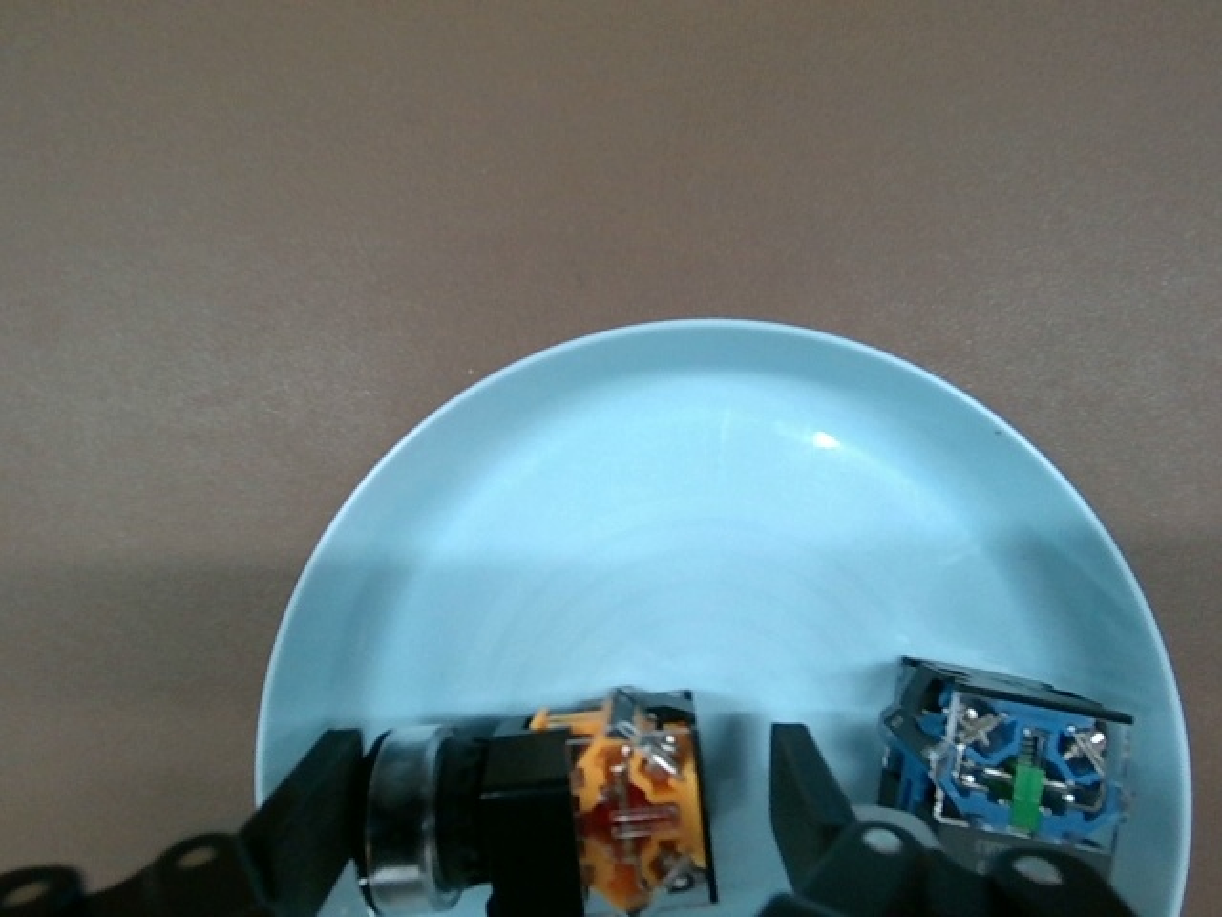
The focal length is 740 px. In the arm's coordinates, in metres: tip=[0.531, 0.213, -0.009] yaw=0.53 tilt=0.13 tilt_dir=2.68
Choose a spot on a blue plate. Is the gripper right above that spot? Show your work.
Blue plate: pixel (726, 497)
Going straight down, the gripper lands at: (570, 746)
Gap right in the picture ≈ 0.035 m
Gap up in the picture ≈ 0.055 m
Picture right, in the arm's axes = (cos(yaw), sin(yaw)) = (cos(0.53), sin(0.53)) = (0.863, 0.506)
Picture up, in the arm's axes = (-sin(yaw), cos(yaw)) = (-0.506, 0.863)
Move = gap right × picture right + gap up × picture up = 0.035 × (0.863, 0.506) + 0.055 × (-0.506, 0.863) = (0.002, 0.065) m
Target = tip + move = (0.531, 0.213) + (0.002, 0.065) = (0.533, 0.278) m
Length of the move = √(0.002² + 0.065²) = 0.065 m
Lined up (within 0.02 m)? 0.065 ≥ 0.02, so no
